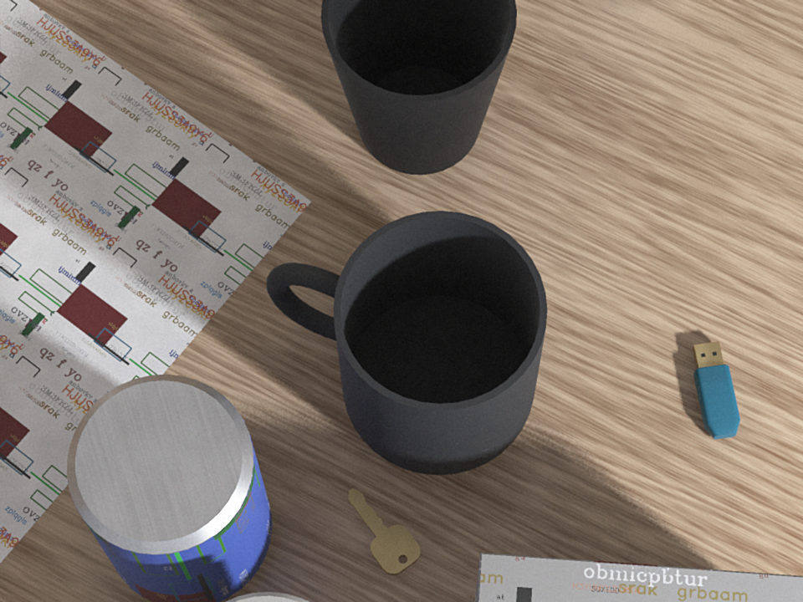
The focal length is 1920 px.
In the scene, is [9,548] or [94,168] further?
[94,168]

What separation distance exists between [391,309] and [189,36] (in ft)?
0.583

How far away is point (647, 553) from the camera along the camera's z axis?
85.3 centimetres

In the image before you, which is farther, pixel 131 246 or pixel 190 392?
pixel 131 246

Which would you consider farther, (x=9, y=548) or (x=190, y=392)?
(x=9, y=548)

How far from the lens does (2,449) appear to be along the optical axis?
873 mm

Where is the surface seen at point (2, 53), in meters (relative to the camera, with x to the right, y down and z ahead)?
(-0.197, -0.122, 0.946)

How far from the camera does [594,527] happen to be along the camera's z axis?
2.813ft

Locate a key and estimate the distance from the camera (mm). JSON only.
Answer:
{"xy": [386, 538], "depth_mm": 853}

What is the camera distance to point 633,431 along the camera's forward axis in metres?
0.873

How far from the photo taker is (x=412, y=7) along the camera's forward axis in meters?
0.896

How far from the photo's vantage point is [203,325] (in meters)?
0.894

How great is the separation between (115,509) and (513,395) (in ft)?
0.560

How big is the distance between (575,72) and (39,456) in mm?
316

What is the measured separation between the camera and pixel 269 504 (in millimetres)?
863

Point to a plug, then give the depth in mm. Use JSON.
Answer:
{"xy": [715, 391], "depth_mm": 870}

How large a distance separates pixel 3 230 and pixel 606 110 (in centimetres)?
29.5

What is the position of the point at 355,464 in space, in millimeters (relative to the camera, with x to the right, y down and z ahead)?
(-21, 74, 869)

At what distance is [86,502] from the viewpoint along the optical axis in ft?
2.462
